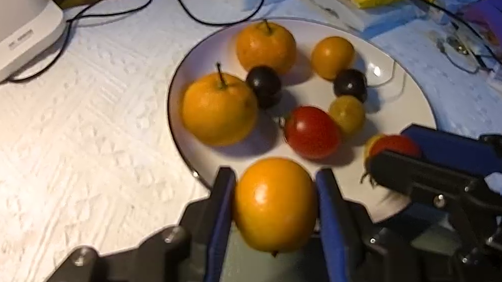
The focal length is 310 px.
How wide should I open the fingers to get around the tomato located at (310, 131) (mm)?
It's about 33 mm across.

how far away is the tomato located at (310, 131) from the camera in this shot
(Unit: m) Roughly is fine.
0.17 m or so.

